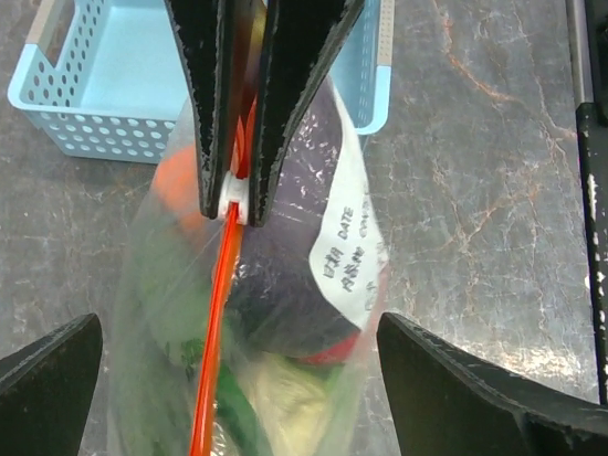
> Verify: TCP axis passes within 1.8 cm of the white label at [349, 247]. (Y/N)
N
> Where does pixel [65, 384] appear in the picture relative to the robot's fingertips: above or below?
In the picture, pixel [65, 384] is below the robot's fingertips.
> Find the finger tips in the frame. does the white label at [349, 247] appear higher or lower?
The white label at [349, 247] is higher in the frame.
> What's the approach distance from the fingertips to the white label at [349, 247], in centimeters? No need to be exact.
4 cm along the approach axis.
